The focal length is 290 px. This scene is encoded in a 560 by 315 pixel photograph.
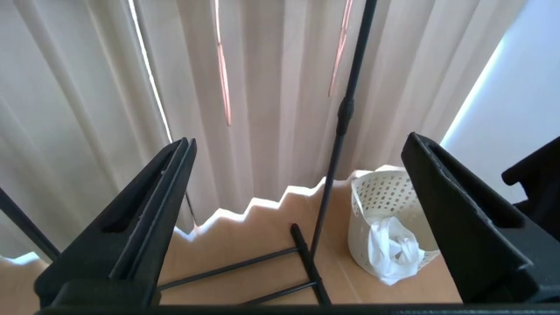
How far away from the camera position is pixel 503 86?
4.166ft

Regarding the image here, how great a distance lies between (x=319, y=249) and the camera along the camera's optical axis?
1.315 metres

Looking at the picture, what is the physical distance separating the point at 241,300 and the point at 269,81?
85.3 cm

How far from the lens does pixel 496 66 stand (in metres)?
1.282

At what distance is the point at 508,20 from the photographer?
1.187 metres

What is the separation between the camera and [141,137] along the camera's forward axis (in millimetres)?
1005

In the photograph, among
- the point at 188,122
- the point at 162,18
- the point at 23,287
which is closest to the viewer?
the point at 162,18

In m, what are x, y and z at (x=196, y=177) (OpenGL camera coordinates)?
(-0.331, -0.085, -1.179)

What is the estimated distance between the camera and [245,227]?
1.384 metres

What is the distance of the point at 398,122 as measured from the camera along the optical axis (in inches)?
55.38

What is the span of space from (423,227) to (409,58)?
722 millimetres

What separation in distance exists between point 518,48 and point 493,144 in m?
0.429

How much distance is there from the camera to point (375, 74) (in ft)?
3.772

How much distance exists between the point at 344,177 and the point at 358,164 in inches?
3.91

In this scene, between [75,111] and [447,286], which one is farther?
[447,286]

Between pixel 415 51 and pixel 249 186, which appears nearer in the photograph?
pixel 415 51

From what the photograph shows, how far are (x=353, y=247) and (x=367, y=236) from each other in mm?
214

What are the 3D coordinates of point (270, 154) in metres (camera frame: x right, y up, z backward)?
(-0.029, 0.009, -1.256)

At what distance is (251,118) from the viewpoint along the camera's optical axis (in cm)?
113.3

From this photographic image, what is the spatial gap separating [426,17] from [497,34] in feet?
1.410

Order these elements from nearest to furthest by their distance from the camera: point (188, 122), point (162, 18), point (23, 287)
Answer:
point (162, 18) < point (188, 122) < point (23, 287)

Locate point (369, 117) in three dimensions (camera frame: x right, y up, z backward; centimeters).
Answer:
(41.9, 17.6, -131.0)

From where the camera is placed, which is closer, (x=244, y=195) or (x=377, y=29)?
(x=377, y=29)
